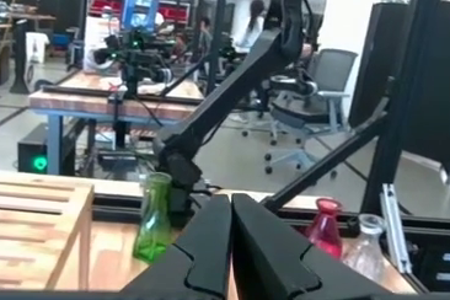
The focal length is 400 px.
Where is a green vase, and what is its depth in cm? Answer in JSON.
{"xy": [155, 234], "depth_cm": 60.1}
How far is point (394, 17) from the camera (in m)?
3.895
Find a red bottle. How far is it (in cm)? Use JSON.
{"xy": [322, 232], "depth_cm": 63.2}
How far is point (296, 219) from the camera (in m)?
0.745
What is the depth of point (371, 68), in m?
3.915
